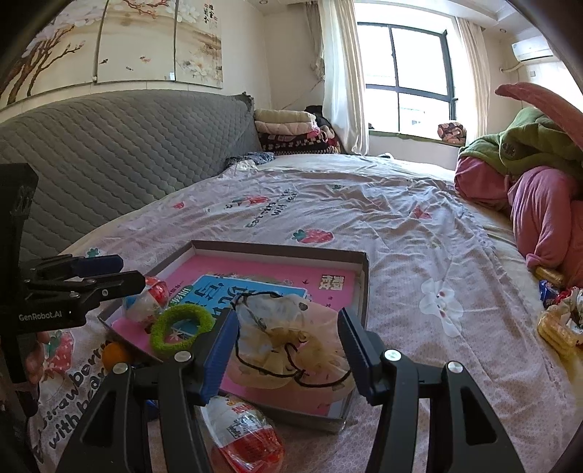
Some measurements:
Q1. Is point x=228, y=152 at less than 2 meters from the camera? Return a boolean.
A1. True

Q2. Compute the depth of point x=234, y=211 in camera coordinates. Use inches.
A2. 21.9 inches.

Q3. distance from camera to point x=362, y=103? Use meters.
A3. 1.998 meters.

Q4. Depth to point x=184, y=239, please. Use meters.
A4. 0.430 meters.

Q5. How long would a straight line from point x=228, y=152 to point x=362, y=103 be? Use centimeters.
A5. 173.5 centimeters.

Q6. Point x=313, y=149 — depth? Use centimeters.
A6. 173.6 centimeters.

